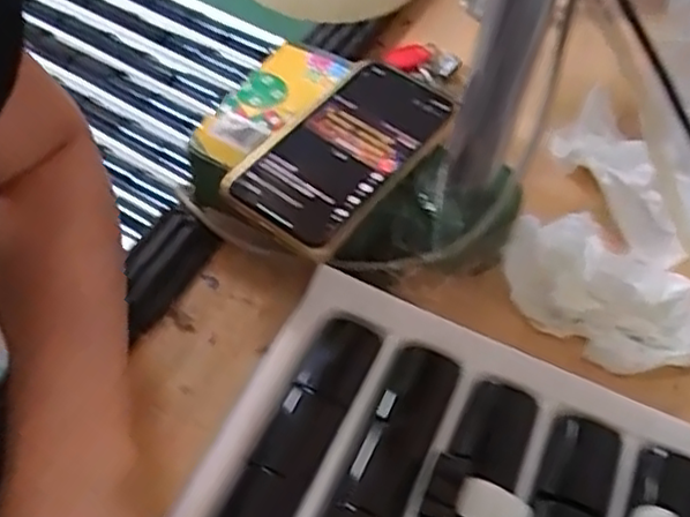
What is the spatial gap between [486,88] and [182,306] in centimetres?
21.2

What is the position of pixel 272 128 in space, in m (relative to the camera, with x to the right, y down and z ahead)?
(-0.045, -0.081, 0.471)

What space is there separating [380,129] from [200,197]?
4.74 inches

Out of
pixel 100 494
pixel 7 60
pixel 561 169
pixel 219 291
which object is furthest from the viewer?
pixel 561 169

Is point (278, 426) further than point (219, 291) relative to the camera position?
No

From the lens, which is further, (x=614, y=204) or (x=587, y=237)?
(x=614, y=204)

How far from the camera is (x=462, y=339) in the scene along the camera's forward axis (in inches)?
16.20

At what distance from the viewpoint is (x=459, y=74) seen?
57.4cm

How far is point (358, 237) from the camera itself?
44.8cm

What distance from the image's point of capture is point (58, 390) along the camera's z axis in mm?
308

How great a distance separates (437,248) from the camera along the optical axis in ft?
1.420

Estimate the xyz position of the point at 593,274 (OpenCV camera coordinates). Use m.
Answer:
(0.137, 0.009, 0.418)

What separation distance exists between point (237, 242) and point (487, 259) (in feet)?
0.499

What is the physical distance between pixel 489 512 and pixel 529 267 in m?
0.151

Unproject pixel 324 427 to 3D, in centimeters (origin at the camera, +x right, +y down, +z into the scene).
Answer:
(-1.1, 8.9, 39.9)

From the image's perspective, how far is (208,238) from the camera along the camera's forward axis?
465mm

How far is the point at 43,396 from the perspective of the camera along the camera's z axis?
1.001 feet

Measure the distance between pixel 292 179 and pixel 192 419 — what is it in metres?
0.144

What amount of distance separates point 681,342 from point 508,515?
16.3 cm

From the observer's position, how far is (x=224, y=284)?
454 millimetres

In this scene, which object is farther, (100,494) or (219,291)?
(219,291)

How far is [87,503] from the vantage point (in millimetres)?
276

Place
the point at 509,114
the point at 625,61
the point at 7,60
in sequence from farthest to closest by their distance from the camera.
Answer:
the point at 509,114 > the point at 625,61 > the point at 7,60
